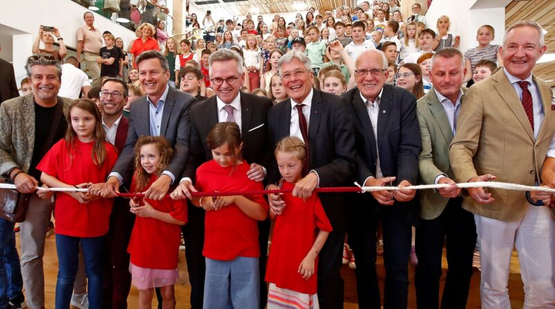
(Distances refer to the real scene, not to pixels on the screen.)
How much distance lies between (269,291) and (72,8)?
9537mm

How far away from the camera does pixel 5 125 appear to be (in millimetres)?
2545

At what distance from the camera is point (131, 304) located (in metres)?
3.02

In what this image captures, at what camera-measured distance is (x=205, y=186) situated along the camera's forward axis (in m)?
2.21

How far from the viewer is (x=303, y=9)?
19.7 metres

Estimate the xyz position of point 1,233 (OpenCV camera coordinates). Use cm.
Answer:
(-202, 58, 264)

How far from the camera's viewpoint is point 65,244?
234 centimetres

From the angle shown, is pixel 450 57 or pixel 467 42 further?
pixel 467 42

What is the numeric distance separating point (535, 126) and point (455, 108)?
43 cm

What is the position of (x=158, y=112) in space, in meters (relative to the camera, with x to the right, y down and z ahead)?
(-0.85, -0.30, 2.59)

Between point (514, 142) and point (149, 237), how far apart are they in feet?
7.18

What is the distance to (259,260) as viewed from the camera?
2336 millimetres

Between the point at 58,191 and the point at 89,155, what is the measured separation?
31 centimetres

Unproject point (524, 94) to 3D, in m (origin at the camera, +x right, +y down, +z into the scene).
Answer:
(1.38, -0.33, 2.03)

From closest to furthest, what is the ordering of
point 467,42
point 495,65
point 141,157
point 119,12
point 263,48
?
point 141,157 < point 495,65 < point 467,42 < point 263,48 < point 119,12

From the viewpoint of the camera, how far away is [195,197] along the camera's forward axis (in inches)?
86.3

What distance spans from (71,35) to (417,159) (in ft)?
30.8

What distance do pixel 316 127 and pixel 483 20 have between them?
495 centimetres

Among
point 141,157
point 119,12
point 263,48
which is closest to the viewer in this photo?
point 141,157

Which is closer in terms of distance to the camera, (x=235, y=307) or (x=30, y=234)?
(x=235, y=307)

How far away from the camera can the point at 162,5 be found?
11.8 m

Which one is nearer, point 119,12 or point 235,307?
point 235,307

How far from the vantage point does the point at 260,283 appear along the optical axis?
96.0 inches
